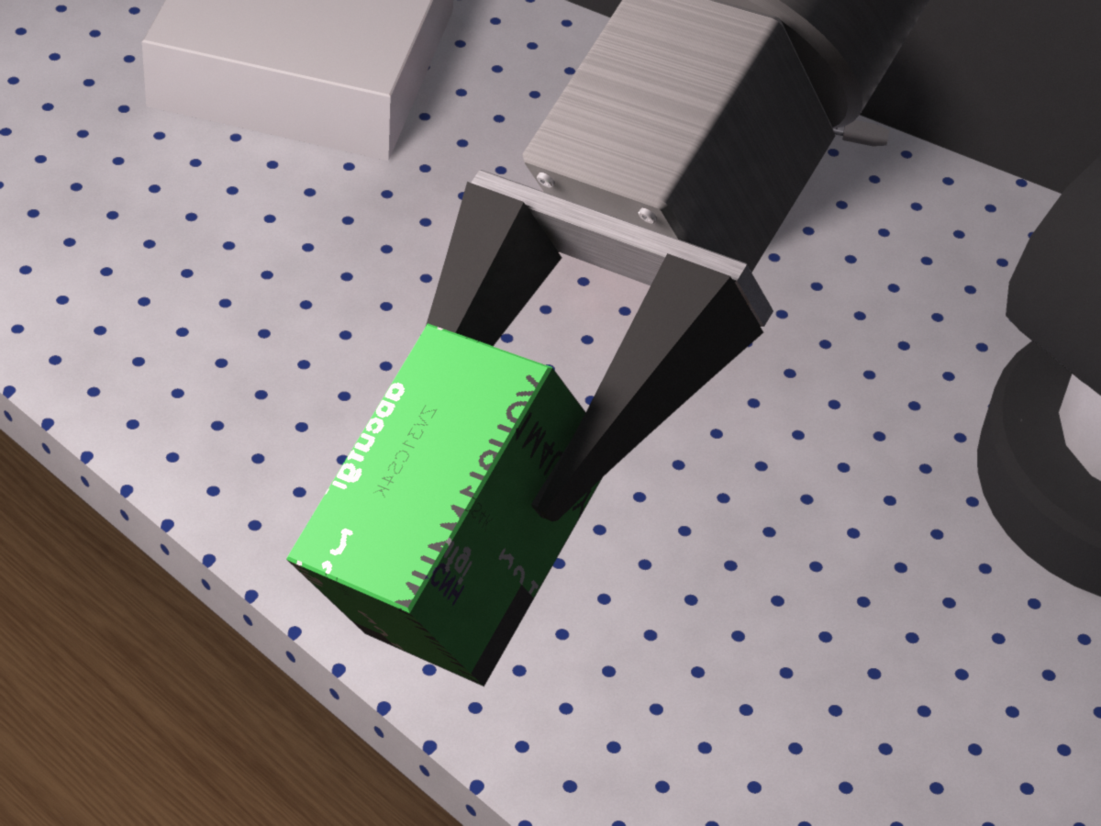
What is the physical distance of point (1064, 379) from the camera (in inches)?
39.75

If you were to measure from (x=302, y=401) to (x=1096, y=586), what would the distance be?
1.070 feet

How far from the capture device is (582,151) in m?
0.66

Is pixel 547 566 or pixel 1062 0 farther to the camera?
pixel 1062 0

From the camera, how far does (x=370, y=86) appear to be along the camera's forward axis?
1.09 m

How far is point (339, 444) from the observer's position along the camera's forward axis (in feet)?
3.30

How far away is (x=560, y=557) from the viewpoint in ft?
3.20

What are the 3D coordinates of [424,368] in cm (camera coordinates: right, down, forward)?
(-3.3, -1.1, 64.5)

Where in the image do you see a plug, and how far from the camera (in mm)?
(863,133), 1141 mm

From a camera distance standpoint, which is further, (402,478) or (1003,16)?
(1003,16)

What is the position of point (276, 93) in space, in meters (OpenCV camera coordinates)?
(-0.121, -0.141, 1.100)

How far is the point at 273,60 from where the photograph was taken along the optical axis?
1.09 m

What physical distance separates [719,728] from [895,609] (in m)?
0.09

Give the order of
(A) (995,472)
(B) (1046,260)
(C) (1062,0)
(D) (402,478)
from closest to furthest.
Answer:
(D) (402,478), (B) (1046,260), (A) (995,472), (C) (1062,0)

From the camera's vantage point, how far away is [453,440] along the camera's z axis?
2.067ft

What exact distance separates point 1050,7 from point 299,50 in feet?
1.07

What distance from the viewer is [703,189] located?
0.65 metres

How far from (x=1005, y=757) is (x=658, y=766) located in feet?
0.43
